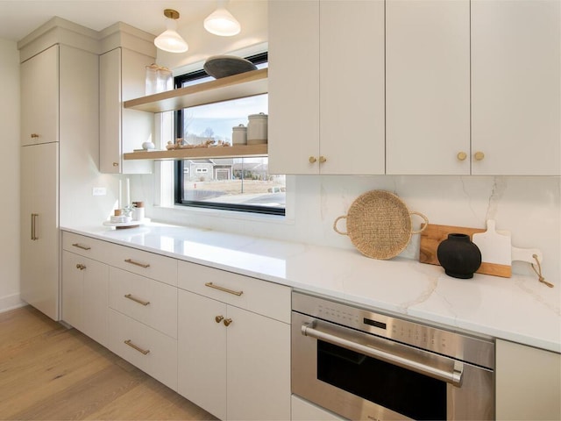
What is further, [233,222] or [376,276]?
[233,222]

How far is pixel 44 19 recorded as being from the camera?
2.59 m

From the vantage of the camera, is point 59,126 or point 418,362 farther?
point 59,126

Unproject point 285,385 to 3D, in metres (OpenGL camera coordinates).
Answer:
(0.02, -0.76, -1.39)

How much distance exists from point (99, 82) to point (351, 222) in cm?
260

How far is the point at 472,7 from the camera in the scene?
3.94 feet

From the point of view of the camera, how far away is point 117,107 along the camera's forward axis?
2.75m

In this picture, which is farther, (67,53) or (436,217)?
(67,53)

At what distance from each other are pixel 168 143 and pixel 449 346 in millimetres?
2336

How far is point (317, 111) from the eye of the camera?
159 cm

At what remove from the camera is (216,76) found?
2146mm

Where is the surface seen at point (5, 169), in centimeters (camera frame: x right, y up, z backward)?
(-262, 39, -304)

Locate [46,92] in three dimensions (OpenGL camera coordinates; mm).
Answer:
(-1988, 1000, -2701)

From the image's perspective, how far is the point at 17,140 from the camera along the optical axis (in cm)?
309

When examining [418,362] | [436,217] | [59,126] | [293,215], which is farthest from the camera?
[59,126]

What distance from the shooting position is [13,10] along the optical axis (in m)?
2.43

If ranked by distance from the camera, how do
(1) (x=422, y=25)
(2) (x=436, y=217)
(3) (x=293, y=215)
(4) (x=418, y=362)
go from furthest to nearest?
(3) (x=293, y=215) > (2) (x=436, y=217) > (1) (x=422, y=25) > (4) (x=418, y=362)

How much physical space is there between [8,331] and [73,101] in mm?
2051

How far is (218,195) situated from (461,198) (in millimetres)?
1874

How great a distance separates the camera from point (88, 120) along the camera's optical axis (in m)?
2.81

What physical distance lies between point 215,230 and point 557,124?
2131mm

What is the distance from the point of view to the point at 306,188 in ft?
6.77

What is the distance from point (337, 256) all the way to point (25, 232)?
306 cm
